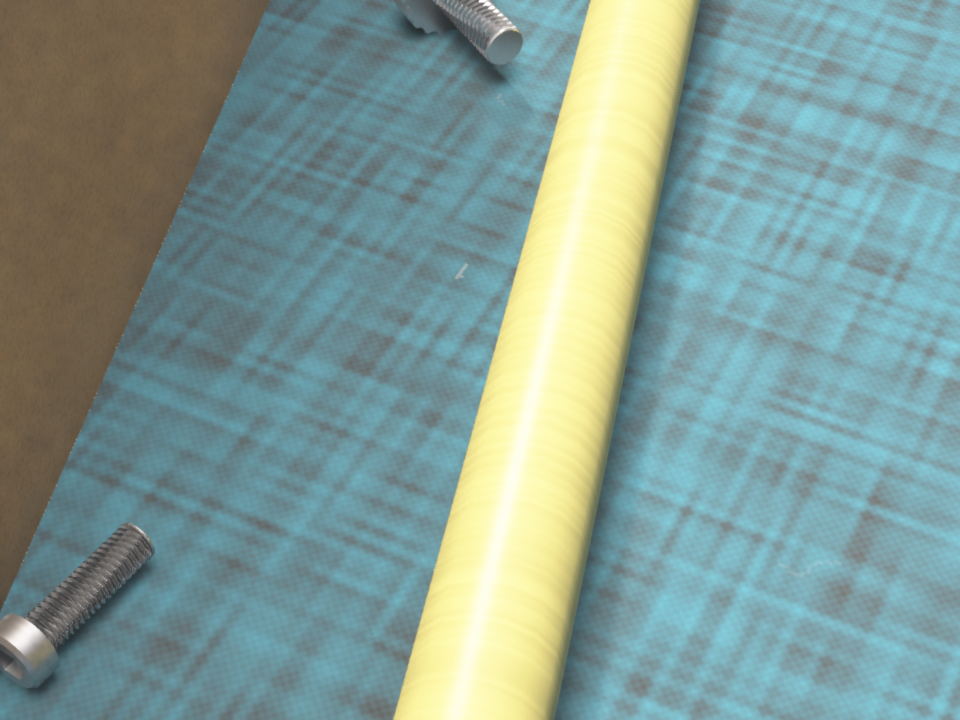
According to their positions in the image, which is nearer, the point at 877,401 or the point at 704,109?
the point at 877,401

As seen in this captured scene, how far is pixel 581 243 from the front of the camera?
0.35 meters

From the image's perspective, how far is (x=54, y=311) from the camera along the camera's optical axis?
324 millimetres

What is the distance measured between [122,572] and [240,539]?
0.078ft

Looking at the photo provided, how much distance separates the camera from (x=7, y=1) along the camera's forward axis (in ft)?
0.94

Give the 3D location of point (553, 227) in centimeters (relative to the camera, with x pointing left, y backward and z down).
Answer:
(-1.4, -35.1, -2.6)

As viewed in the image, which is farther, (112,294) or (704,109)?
(704,109)

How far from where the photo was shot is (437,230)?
0.39m

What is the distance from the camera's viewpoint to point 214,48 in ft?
1.32

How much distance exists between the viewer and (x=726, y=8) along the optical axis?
44.3 cm

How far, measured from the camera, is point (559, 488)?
1.004 feet

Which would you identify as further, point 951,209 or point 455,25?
point 455,25

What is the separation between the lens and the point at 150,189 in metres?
0.37

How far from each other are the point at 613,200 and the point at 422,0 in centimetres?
9.6

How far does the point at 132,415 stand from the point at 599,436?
0.09 meters

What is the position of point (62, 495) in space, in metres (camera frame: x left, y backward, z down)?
(0.077, -0.335, 0.025)

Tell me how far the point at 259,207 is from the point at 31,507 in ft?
0.31

